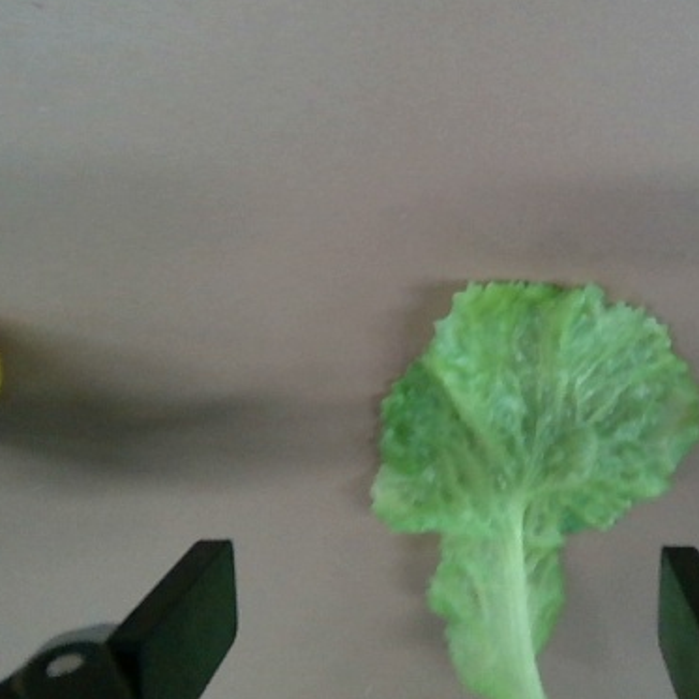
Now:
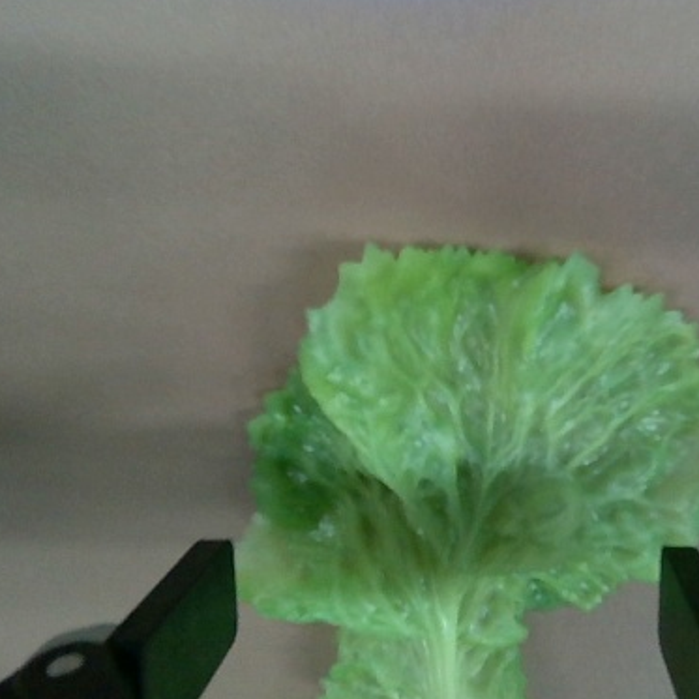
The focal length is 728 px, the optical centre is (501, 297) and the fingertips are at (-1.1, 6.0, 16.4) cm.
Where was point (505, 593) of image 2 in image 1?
[550, 513]
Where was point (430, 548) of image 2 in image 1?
[504, 476]
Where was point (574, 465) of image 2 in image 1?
[593, 420]
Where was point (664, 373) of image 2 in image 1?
[647, 358]
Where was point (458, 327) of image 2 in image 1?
[516, 333]
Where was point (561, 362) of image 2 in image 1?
[583, 351]
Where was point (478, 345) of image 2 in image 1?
[529, 344]
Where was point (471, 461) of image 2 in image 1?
[529, 417]
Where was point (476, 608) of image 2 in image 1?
[533, 520]
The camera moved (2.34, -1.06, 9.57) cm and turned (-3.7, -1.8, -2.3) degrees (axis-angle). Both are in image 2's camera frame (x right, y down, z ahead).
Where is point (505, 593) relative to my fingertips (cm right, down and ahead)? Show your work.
In image 1: (550, 513)
Lens distortion: small
Corrected for the turn = (550, 513) rotated by (3.7, 1.8, 2.3) degrees = (564, 465)
Parallax in y = 465 - 593 = -128 px
Pixels from centre = 465 - 297 = 168 px
Depth = (focal length * move down - pixels from centre * move ahead) / parallax = (728 * (-1.06) - 168 * 9.57) / (-128) = (-771.68 - 1607.76) / (-128) = -2379.44 / (-128) = 18.6 cm
Right of the camera = (x - centre x) * depth / focal length = (505 - 501) * 18.6 / 728 = 0.1 cm
Down from the camera = (y - centre y) * depth / focal length = (593 - 297) * 18.6 / 728 = 7.6 cm
Offset = (right, down, depth) - fingertips = (0.1, 7.6, 18.6) - (-1.1, 6.0, 16.4) = (1.2, 1.6, 2.2) cm
Between the fingers? no
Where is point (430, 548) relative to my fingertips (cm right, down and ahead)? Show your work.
In image 1: (504, 476)
Lens distortion: small
Corrected for the turn = (504, 476) rotated by (3.7, 1.8, 2.3) degrees = (521, 427)
Parallax in y = 427 - 548 = -121 px
Pixels from centre = 427 - 297 = 130 px
Depth = (focal length * move down - pixels from centre * move ahead) / parallax = (728 * (-1.06) - 130 * 9.57) / (-121) = (-771.68 - 1244.1) / (-121) = -2015.78 / (-121) = 16.7 cm
Right of the camera = (x - centre x) * depth / focal length = (430 - 501) * 16.7 / 728 = -1.6 cm
Down from the camera = (y - centre y) * depth / focal length = (548 - 297) * 16.7 / 728 = 5.8 cm
Offset = (right, down, depth) - fingertips = (-1.6, 5.8, 16.7) - (-1.1, 6.0, 16.4) = (-0.5, -0.2, 0.3) cm
Between the fingers? yes
